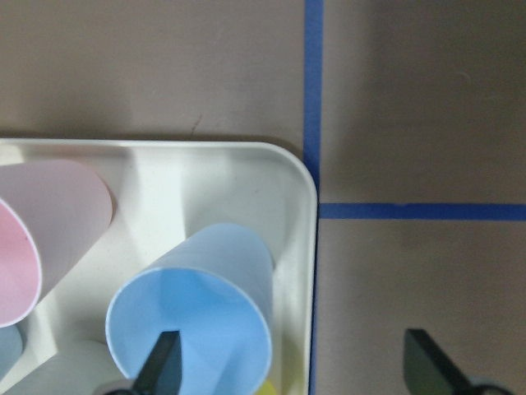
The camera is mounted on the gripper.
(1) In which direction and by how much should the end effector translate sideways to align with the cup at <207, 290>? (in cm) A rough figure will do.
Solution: Just about 5 cm to the left.
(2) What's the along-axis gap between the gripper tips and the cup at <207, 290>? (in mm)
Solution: 79 mm more.
